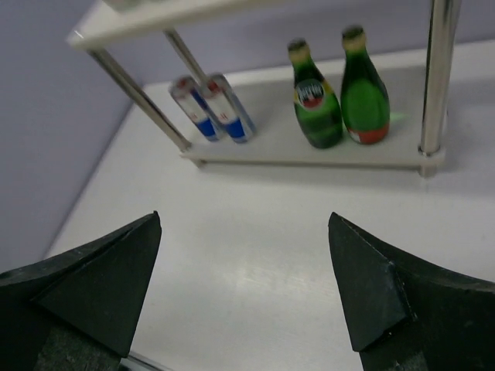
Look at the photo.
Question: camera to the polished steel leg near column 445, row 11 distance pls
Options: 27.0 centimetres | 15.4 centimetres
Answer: 27.0 centimetres

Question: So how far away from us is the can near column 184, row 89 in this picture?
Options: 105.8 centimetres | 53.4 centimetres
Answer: 53.4 centimetres

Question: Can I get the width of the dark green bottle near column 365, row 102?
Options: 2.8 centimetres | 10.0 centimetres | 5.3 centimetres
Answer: 5.3 centimetres

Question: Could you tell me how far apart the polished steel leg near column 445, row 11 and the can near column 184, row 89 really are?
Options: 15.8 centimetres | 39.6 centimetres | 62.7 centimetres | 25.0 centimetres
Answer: 39.6 centimetres

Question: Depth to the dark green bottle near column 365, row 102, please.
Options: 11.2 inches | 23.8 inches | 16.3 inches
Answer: 16.3 inches

